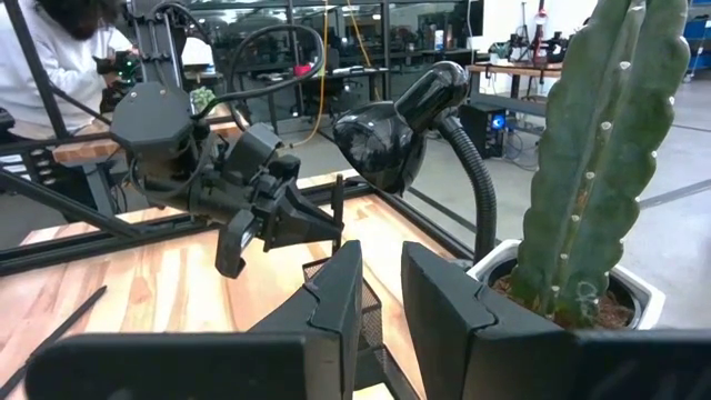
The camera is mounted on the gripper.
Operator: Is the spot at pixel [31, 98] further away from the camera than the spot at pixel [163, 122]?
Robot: Yes
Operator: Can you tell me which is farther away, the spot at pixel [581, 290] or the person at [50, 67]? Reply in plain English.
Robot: The person at [50, 67], it's more distant.
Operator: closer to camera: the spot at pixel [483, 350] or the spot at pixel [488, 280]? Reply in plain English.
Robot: The nearer one is the spot at pixel [483, 350].
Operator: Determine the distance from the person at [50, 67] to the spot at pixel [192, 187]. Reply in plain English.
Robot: Around 160.0 centimeters.
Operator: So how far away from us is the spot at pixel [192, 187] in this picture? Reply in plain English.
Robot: I'd estimate 34.4 centimeters.
